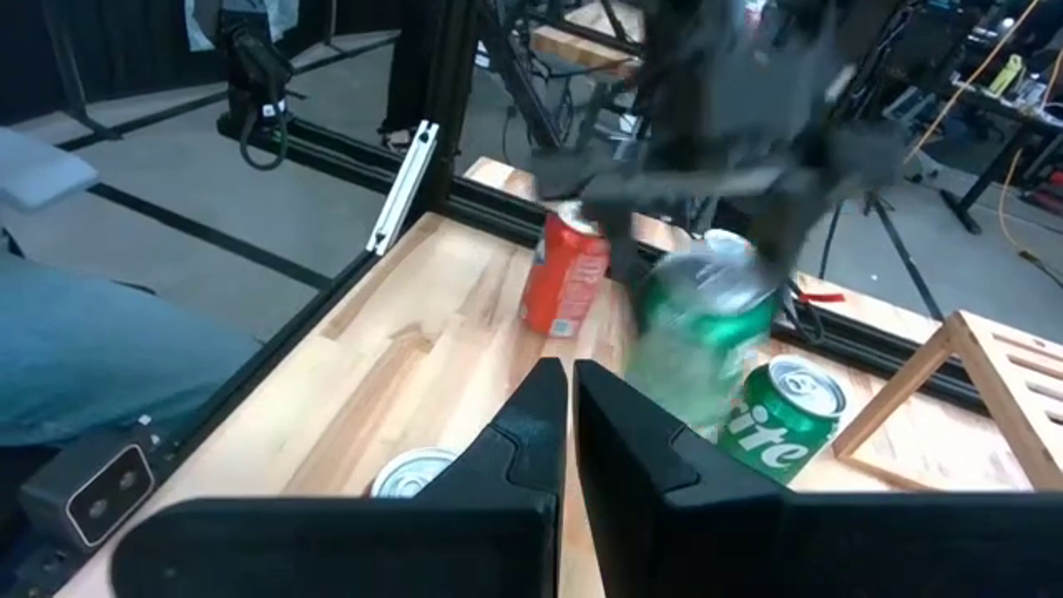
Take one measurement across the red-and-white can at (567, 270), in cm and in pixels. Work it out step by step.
True size ≈ 6.0 cm
Opposite edges: (535, 260), (600, 281)
Size in pixels = √((600 − 535)² + (281 − 260)²) = 68 px
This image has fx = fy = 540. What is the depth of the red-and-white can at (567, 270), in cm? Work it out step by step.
Distance from the camera = focal length × true size ÷ size in pixels = 540 × 6.0 ÷ 68 = 47.6 cm
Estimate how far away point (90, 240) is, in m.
1.641
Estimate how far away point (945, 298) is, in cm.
276.5
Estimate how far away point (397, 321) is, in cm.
48.7
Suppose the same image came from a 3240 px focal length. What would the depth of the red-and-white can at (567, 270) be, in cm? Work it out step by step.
Distance from the camera = focal length × true size ÷ size in pixels = 3240 × 6.0 ÷ 68 = 285.9 cm
